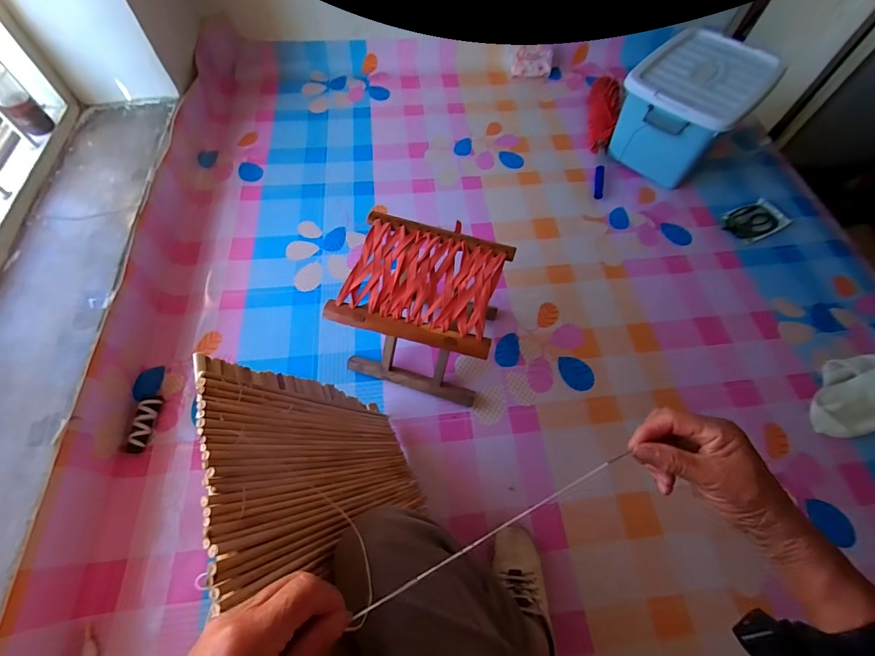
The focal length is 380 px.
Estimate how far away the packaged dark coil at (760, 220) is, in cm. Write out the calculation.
Edges: (726, 231), (780, 210)
True size ~ 16.1 cm
Size in pixels = sqrt((780 - 726)**2 + (231 - 210)**2) = 58 px
Depth = focal length * true size / size in pixels = 380 * 16.1 / 58 = 105.5 cm
